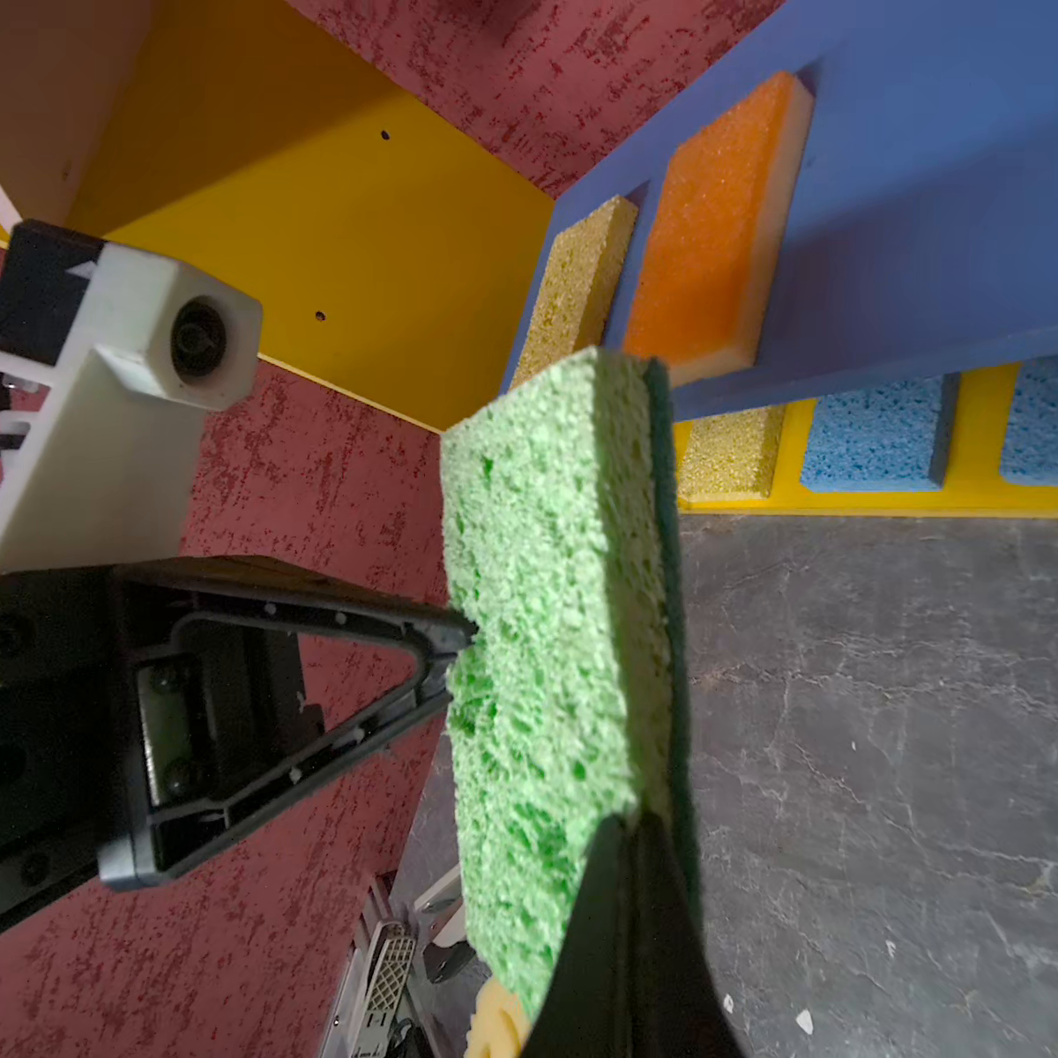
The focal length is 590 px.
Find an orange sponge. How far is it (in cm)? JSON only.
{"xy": [710, 262], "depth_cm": 23.8}
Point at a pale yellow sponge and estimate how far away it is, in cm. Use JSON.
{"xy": [586, 258], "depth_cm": 35.2}
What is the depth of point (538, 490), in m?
0.11
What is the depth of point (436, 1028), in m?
0.53
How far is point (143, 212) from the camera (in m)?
0.33
